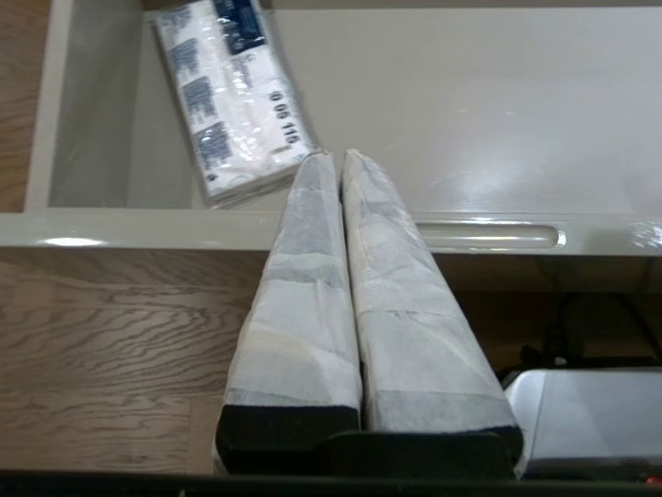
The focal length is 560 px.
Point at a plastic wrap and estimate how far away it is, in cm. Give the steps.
Pixel: (250, 135)
Edges: (183, 111), (286, 75)
Span in the image = √((286 − 183)² + (111 − 75)²) = 109 px
True span ≈ 9.8 cm
Distance from the camera = focal length × true span / span in the image = 560 × 9.8 / 109 = 50.3 cm
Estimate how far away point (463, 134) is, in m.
0.521
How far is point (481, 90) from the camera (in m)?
0.531
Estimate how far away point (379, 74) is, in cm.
54.0
